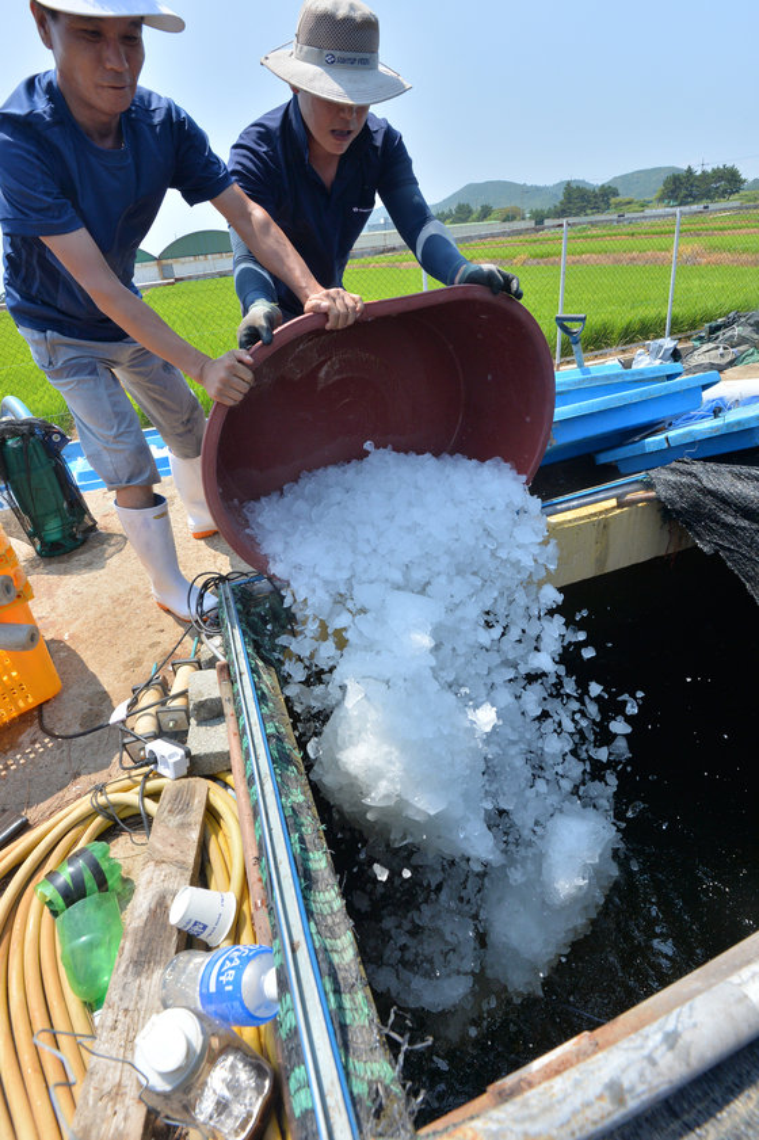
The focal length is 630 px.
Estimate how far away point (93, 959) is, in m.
1.52
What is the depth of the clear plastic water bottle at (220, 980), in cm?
107.4
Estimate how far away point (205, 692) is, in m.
1.97
